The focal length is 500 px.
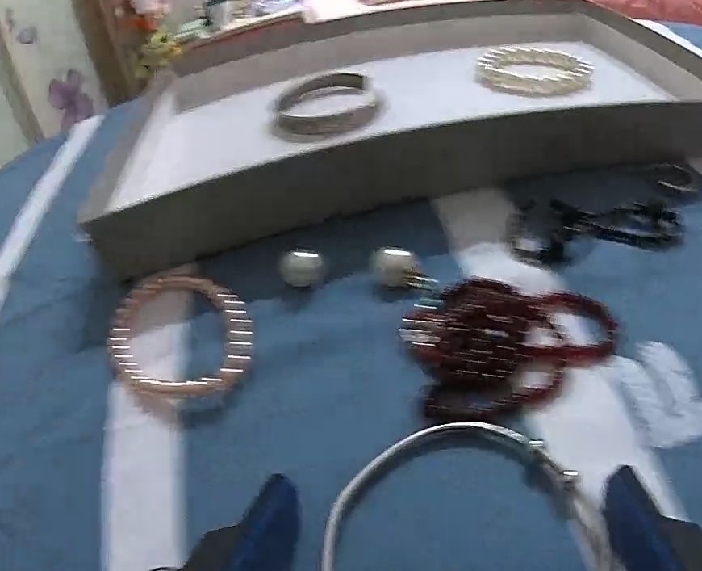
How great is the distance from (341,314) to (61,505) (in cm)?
11.1

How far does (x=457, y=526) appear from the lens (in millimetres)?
103

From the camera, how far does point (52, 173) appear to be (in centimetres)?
31.7

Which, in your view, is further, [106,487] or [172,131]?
[172,131]

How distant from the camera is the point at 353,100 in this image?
0.273 metres

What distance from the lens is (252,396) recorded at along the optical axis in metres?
0.142

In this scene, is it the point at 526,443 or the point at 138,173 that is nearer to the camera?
the point at 526,443

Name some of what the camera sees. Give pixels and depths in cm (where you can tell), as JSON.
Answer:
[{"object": "silver bangle", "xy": [465, 564]}, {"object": "pink pearl bracelet", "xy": [181, 335]}, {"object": "metal bangle", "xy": [328, 103]}, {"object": "grey tray", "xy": [421, 172], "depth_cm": 18.0}, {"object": "dark red bead bracelet", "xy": [502, 346]}]

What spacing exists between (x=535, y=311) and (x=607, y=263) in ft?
0.128

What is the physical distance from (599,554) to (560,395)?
45mm

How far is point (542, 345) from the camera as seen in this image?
0.133m

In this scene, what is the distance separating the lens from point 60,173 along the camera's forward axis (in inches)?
12.20

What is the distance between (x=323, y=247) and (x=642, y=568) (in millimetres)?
145

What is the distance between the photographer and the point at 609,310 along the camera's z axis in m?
0.138

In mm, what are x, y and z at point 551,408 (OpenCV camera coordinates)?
(52, 32, 120)

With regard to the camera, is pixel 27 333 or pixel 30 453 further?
pixel 27 333

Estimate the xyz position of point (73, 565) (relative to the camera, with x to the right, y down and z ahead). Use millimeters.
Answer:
(-86, 75, 112)

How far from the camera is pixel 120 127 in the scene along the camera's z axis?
1.119 ft
